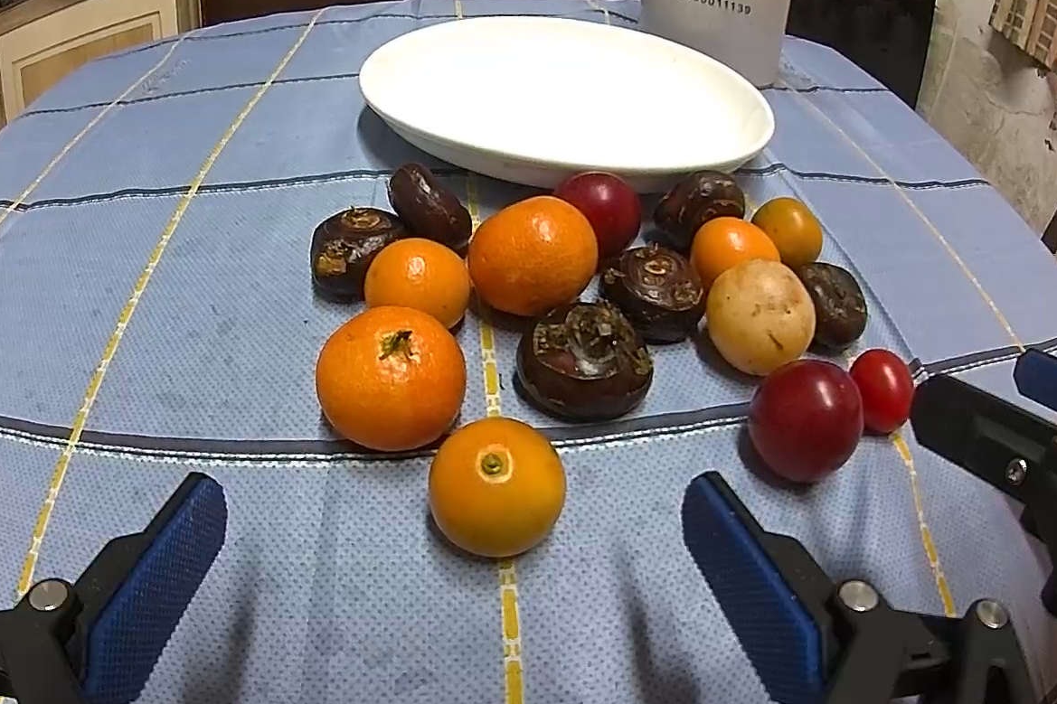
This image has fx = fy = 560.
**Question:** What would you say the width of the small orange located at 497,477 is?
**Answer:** 3.4 centimetres

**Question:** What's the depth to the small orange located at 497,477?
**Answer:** 12.7 centimetres

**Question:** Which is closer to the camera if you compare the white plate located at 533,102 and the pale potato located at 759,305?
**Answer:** The pale potato

